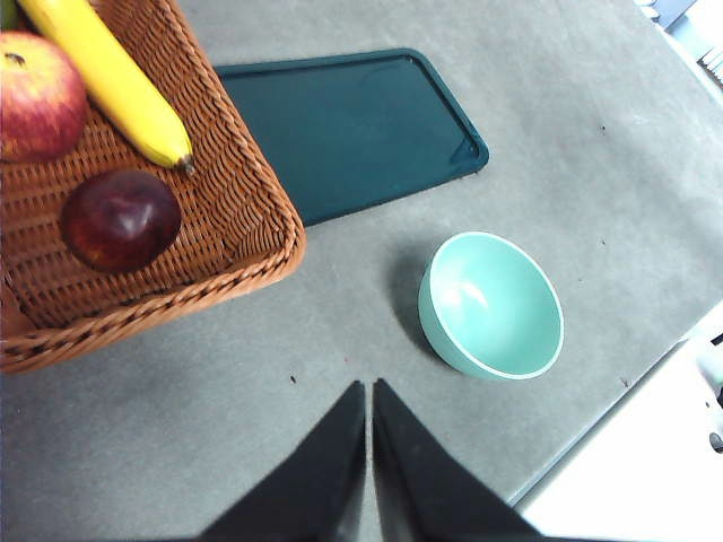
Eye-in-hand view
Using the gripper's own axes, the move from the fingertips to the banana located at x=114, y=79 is 17 centimeters to the left, 7 centimeters up and 26 centimeters forward.
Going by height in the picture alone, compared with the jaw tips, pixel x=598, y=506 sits lower.
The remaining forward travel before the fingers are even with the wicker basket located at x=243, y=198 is 24 centimeters.
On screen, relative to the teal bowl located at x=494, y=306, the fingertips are lower.
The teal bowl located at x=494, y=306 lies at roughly 45 centimeters from the camera.
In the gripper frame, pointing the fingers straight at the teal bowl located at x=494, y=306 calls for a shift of 11 centimeters to the right and 12 centimeters down.
